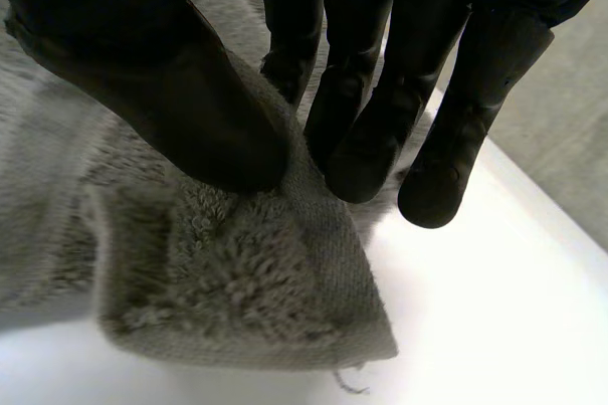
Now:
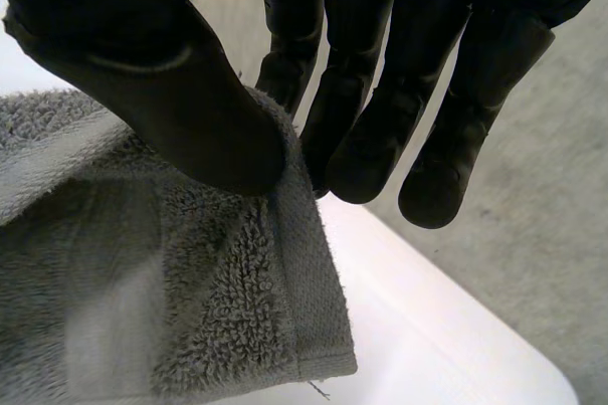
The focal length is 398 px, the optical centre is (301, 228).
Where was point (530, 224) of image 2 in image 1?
out of view
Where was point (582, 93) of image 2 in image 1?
out of view
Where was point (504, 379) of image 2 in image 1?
out of view
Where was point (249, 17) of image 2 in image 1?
[564, 73]
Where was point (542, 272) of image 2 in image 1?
out of view
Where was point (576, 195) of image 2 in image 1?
out of view
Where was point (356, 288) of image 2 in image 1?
out of view
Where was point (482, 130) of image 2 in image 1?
on the gripper
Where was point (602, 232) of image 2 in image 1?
out of view
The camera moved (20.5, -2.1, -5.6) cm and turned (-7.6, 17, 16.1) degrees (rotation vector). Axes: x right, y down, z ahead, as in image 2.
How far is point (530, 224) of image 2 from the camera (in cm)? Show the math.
Same point in image 1: out of view, so can't triangulate
Depth by eye ≈ 52.0 cm
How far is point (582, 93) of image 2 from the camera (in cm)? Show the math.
Same point in image 1: out of view, so can't triangulate
Depth by eye ≈ 45.6 cm
